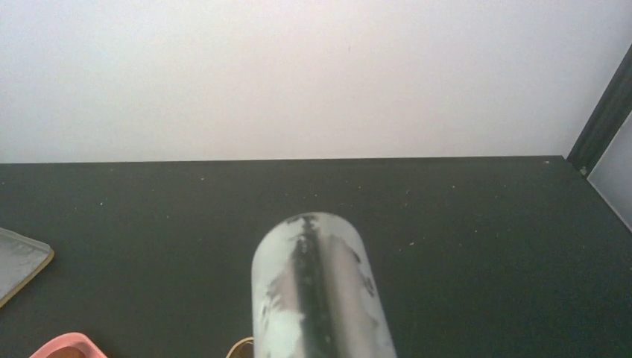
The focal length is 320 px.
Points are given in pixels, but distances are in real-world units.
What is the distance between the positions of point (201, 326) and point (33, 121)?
0.54 meters

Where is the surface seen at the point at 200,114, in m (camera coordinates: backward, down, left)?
(-0.560, -0.114, 0.194)

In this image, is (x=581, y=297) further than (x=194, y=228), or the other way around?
(x=194, y=228)

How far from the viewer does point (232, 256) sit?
0.44 metres

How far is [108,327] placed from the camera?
14.74 inches

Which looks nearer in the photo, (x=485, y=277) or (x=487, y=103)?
(x=485, y=277)

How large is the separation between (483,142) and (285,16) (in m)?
0.38

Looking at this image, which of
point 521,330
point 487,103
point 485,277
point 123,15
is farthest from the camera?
point 487,103

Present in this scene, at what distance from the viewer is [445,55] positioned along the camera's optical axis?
0.46m

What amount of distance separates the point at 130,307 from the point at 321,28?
441 millimetres

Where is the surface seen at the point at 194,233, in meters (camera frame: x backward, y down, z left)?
(-0.474, 0.079, 0.173)

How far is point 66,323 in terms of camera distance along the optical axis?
0.38 meters

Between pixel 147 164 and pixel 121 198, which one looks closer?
pixel 121 198

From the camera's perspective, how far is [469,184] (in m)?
0.50

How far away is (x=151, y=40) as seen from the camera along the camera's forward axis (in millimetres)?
480

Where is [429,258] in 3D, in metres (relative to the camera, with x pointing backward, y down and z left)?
(-0.409, 0.100, -0.149)

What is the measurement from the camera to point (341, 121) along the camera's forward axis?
54.5cm

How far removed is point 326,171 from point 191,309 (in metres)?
0.30

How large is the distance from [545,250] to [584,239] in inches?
2.31

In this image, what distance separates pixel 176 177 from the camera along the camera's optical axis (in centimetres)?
57.6

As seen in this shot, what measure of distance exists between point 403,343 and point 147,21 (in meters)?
0.54

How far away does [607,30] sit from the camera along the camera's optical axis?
1.383 feet

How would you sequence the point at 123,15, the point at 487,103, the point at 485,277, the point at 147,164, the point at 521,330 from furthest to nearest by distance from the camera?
the point at 147,164
the point at 487,103
the point at 123,15
the point at 485,277
the point at 521,330
